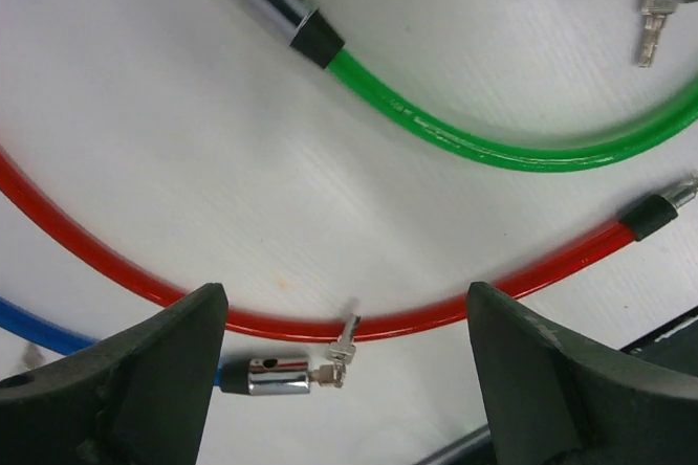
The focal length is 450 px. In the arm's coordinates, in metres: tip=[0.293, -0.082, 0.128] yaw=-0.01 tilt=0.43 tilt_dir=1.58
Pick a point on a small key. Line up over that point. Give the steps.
Small key: at (660, 1)
Spot straight below the gripper: (348, 172)
Error right in the image ~ 0.150 m
Error up in the image ~ 0.087 m
Image right, in the arm's axes = (cos(yaw), sin(yaw)) = (cos(-0.01), sin(-0.01)) = (1.000, -0.010)
Image up, in the arm's axes = (-sin(yaw), cos(yaw)) = (0.010, 1.000)
Move = error right * image right + error up * image up = 0.150 * (1.000, -0.010) + 0.087 * (0.010, 1.000) = (0.151, 0.085) m
Target = tip + move = (0.293, -0.082) + (0.151, 0.085) = (0.444, 0.003) m
Distance to move = sqrt(0.151**2 + 0.085**2) = 0.173 m
Lined up to begin with (within 0.02 m)? 0.173 >= 0.02, so no
